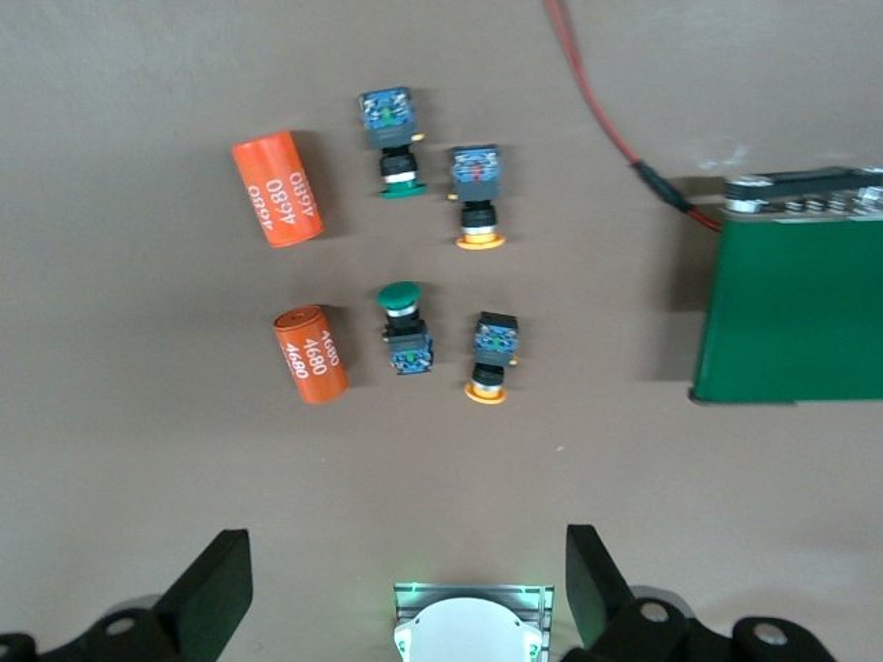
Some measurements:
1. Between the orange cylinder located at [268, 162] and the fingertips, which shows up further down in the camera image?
the fingertips
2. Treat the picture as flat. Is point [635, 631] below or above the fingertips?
below
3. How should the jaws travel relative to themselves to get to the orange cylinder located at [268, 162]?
left 12.2 cm, up 17.1 cm and forward 24.6 cm
